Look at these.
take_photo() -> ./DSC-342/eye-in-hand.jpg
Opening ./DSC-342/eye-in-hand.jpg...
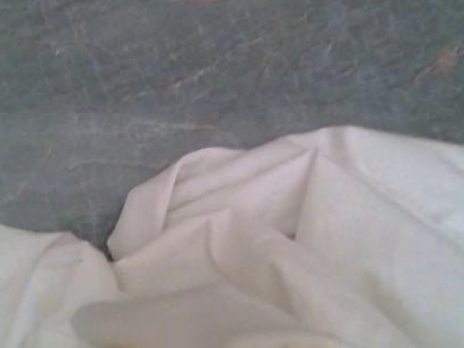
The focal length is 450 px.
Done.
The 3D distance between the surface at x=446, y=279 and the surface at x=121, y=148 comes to 18.0 cm.
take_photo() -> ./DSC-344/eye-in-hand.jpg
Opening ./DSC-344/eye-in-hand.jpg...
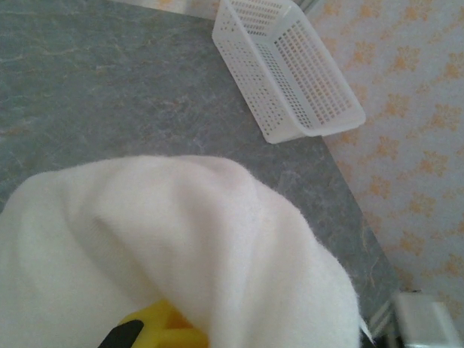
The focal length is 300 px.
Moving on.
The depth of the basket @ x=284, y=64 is 74.0 cm.
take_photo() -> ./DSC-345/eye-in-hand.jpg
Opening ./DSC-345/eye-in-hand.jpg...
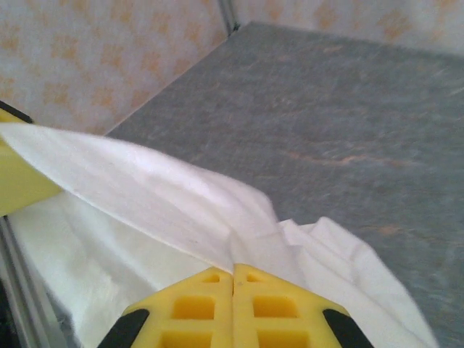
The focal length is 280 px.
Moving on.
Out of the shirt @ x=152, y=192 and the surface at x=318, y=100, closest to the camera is the shirt @ x=152, y=192.
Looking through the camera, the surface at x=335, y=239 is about 32.3 cm away.
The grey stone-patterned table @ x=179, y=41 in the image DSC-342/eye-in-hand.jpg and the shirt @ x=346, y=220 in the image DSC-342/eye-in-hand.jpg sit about 14.0 cm from each other.
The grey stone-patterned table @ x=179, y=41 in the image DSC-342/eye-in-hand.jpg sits 26.3 cm from the camera.
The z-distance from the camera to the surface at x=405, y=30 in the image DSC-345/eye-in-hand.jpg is 49.3 cm.
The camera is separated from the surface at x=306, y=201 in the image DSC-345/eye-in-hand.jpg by 37.9 cm.
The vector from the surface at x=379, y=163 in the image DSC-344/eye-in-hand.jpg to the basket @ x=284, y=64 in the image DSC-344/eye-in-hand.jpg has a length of 33.2 cm.
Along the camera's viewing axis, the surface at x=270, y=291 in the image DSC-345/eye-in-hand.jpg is 7.2 cm out.
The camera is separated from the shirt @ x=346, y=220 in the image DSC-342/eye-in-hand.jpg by 22.5 cm.
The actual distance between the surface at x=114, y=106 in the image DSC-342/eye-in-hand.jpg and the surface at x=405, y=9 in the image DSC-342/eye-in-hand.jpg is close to 20.0 cm.
